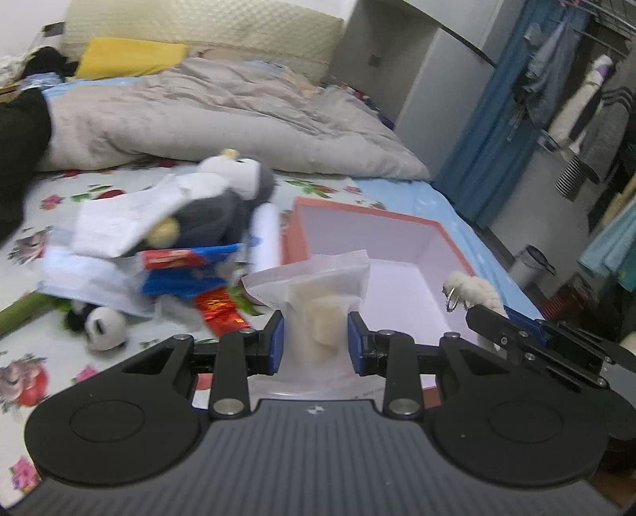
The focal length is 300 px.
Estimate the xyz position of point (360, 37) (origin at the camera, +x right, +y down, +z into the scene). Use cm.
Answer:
(30.9, -150.6, 168.9)

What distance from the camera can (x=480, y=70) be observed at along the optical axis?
168.6cm

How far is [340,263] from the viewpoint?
0.169 m

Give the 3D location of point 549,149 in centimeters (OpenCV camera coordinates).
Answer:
(131.2, -56.8, 122.1)

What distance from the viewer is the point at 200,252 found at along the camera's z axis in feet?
1.175

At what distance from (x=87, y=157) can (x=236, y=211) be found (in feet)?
1.386

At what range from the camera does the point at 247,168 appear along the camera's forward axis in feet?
1.686

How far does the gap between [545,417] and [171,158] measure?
738mm

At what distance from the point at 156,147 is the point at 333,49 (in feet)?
5.426

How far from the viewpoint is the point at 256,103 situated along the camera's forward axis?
2.828ft

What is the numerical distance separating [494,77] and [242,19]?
6.179 feet

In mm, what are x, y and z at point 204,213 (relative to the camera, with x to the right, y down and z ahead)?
(-158, -52, 399)

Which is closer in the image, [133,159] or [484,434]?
[484,434]

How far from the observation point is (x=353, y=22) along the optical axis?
1.589 meters

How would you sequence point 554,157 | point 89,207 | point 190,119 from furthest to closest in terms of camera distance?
point 554,157 > point 190,119 > point 89,207

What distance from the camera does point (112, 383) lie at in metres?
0.057

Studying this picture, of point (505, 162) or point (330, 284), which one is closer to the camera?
point (330, 284)

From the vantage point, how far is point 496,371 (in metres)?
0.073

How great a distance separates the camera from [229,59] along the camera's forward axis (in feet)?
4.794

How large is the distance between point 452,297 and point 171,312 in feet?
1.129

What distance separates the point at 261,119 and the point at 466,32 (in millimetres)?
1719

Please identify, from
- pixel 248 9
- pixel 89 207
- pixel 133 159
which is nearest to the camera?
pixel 89 207

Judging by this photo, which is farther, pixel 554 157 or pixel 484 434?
pixel 554 157
